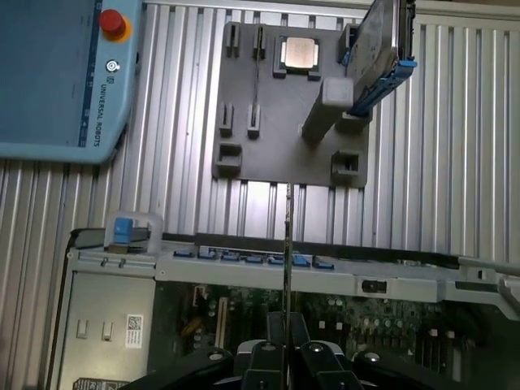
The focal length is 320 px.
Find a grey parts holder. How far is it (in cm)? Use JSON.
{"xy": [284, 129], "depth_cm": 43.1}
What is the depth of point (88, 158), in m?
0.391
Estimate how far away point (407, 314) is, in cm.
39.6
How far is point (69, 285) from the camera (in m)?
0.248
